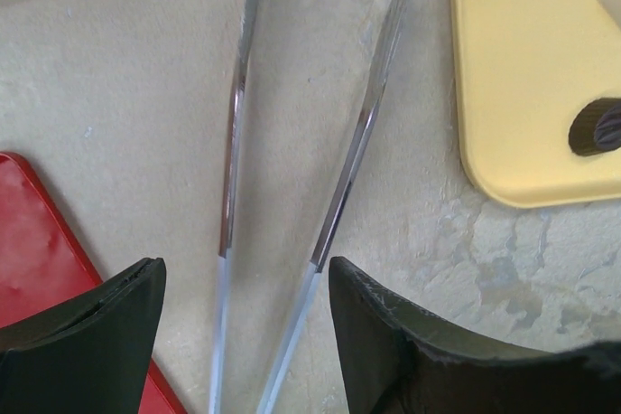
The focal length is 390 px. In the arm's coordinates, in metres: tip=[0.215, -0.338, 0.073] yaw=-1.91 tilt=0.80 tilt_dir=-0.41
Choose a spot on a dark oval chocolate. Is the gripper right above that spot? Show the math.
Dark oval chocolate: pixel (607, 124)
Spot straight below the gripper: (242, 243)
Error right in the picture ≈ 0.191 m
Error up in the picture ≈ 0.064 m
Picture right, in the arm's axes = (cos(yaw), sin(yaw)) = (cos(-1.91), sin(-1.91)) = (-0.333, -0.943)
Picture up, in the arm's axes = (-sin(yaw), cos(yaw)) = (0.943, -0.333)
Move = error right · picture right + error up · picture up = 0.191 · (-0.333, -0.943) + 0.064 · (0.943, -0.333) = (-0.003, -0.201) m
Target = tip + move = (0.215, -0.338) + (-0.003, -0.201) = (0.212, -0.539) m
Length of the move = √((-0.003)² + (-0.201)²) = 0.201 m
Lined up (within 0.02 m)? 0.201 ≥ 0.02, so no
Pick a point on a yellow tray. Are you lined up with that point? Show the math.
Yellow tray: pixel (548, 57)
Spot straight below the gripper: (242, 243)
Error right in the picture ≈ 0.166 m
Error up in the picture ≈ 0.102 m
Picture right, in the arm's axes = (cos(yaw), sin(yaw)) = (cos(-1.91), sin(-1.91)) = (-0.333, -0.943)
Picture up, in the arm's axes = (-sin(yaw), cos(yaw)) = (0.943, -0.333)
Move = error right · picture right + error up · picture up = 0.166 · (-0.333, -0.943) + 0.102 · (0.943, -0.333) = (0.041, -0.191) m
Target = tip + move = (0.215, -0.338) + (0.041, -0.191) = (0.256, -0.529) m
Length of the move = √(0.041² + (-0.191)²) = 0.195 m
Lined up (within 0.02 m)? 0.195 ≥ 0.02, so no
